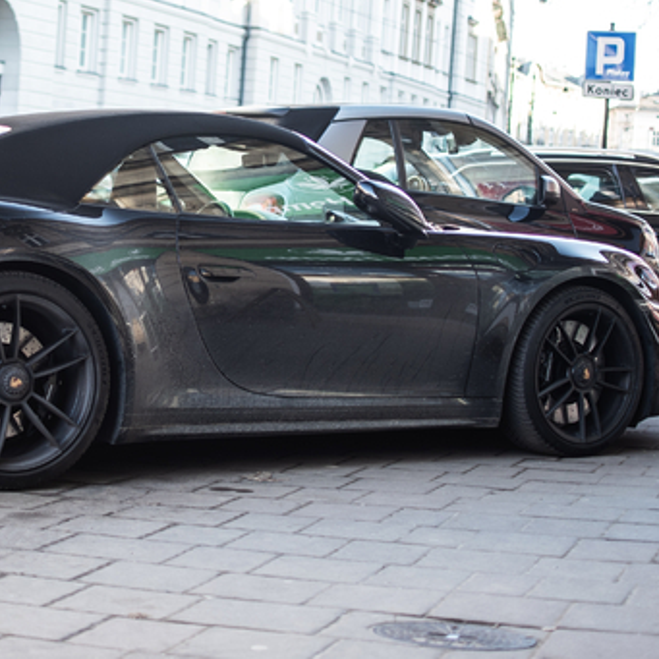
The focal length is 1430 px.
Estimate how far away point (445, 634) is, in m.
3.385
